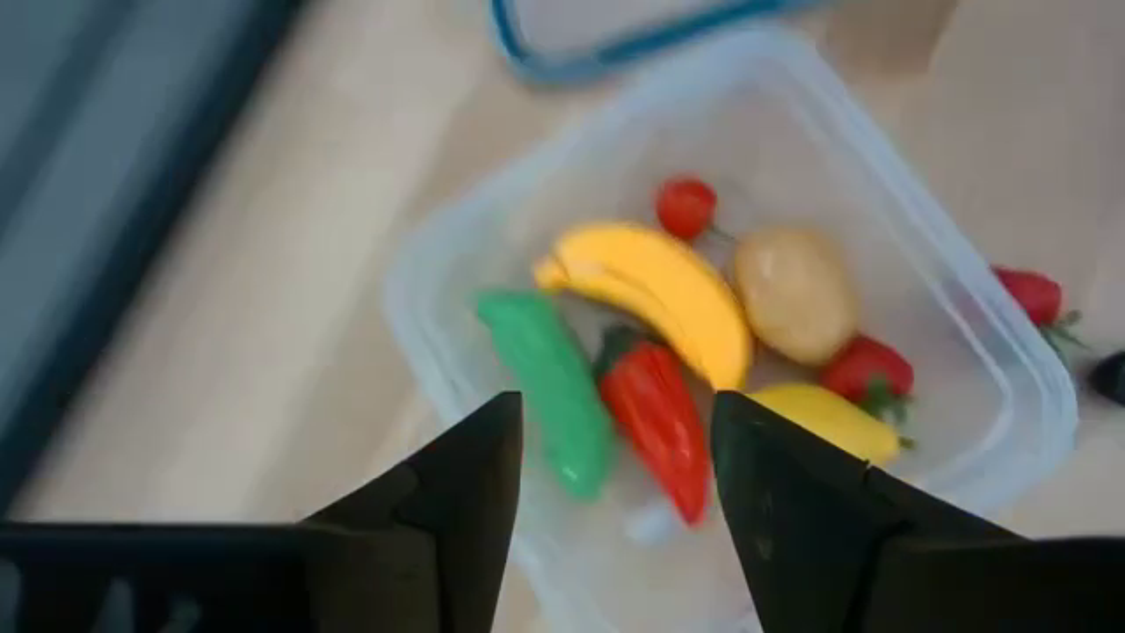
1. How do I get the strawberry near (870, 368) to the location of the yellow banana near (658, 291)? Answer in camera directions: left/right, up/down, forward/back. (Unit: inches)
left by 2.9 inches / up by 1.1 inches / forward by 0.5 inches
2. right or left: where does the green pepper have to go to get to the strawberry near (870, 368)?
right
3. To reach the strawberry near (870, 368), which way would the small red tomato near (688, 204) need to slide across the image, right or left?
right
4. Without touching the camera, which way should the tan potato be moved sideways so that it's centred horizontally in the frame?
left
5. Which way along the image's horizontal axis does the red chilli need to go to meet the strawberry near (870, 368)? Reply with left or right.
right
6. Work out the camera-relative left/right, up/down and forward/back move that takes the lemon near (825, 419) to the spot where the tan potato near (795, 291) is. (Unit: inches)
left by 0.3 inches / up by 1.8 inches / forward by 0.4 inches
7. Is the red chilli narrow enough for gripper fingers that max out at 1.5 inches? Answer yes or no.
yes
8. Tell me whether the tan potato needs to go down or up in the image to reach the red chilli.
down
